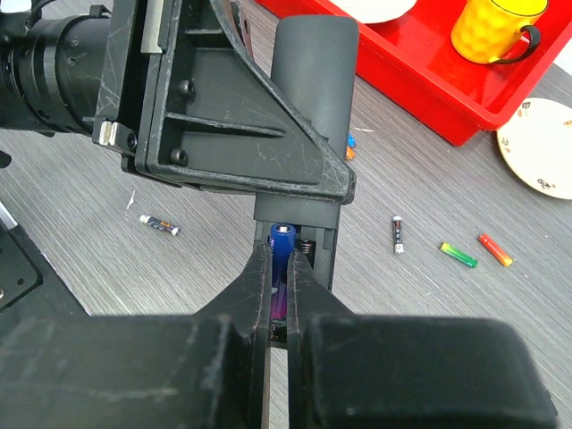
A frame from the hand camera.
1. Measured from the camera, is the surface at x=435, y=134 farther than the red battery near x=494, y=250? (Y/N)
Y
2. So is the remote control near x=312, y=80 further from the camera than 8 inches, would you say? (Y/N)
N
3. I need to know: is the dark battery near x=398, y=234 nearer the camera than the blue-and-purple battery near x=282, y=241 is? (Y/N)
N
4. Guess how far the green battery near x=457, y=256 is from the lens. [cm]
Depth: 38.8 centimetres.
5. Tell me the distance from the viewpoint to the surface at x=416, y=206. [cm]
Approximately 41.4 centimetres.
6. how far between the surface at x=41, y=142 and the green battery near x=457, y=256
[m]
Somewhere around 0.486 metres.
